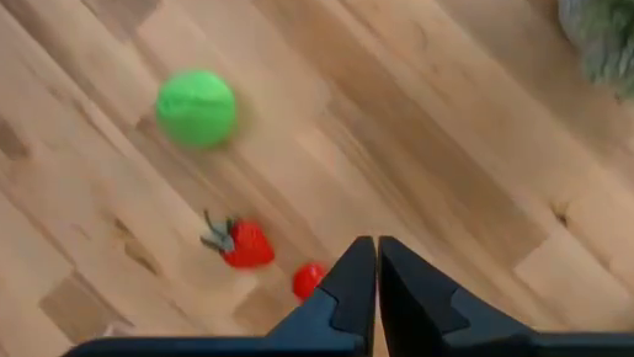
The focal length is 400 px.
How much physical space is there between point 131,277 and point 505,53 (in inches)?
12.03

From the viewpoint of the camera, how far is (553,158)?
26.0 centimetres

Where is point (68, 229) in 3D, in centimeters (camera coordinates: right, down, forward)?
(-17.9, 3.7, 29.7)

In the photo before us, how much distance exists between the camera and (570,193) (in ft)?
0.848

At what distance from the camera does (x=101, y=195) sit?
294mm

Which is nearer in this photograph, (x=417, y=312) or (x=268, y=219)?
(x=417, y=312)

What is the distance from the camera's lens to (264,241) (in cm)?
27.0

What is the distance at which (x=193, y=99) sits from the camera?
0.235m

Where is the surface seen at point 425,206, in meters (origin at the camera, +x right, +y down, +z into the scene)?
(0.074, 0.019, 0.269)

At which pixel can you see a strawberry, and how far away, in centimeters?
(241,244), 26.1 centimeters

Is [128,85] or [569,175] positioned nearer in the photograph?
[569,175]

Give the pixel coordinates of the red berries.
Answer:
[307,281]

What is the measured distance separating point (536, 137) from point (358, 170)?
0.122 meters

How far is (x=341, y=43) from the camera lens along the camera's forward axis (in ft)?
0.912

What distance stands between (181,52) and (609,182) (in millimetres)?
310

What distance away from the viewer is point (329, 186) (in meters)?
0.277

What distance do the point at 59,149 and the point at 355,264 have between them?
291 millimetres

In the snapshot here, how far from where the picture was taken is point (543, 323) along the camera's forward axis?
10.20 inches

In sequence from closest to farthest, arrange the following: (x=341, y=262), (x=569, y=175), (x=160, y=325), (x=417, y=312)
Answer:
(x=417, y=312)
(x=341, y=262)
(x=569, y=175)
(x=160, y=325)
